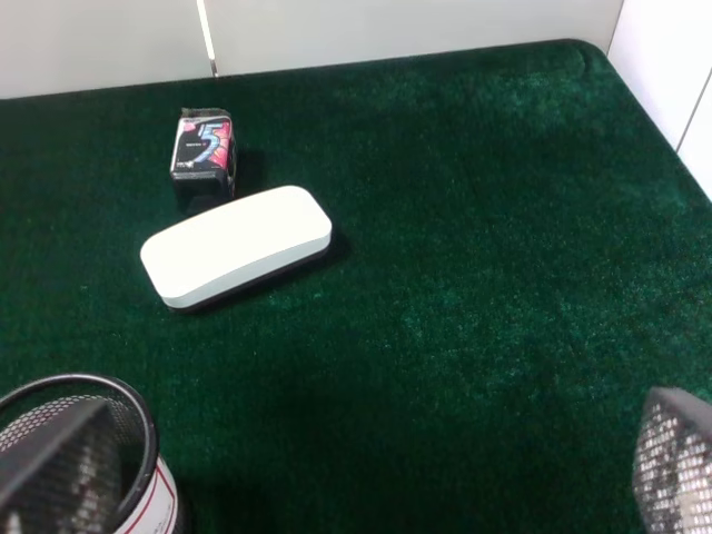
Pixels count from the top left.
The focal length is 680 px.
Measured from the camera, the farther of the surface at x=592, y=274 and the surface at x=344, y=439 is the surface at x=592, y=274.
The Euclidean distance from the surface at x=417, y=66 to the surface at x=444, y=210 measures 215 mm.
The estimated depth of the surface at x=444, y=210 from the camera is 543 mm.
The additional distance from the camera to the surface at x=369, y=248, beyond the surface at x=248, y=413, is 99 mm.
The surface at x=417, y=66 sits 689 mm from the camera.
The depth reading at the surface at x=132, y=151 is 593 mm.
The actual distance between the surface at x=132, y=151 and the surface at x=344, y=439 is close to 335 mm.
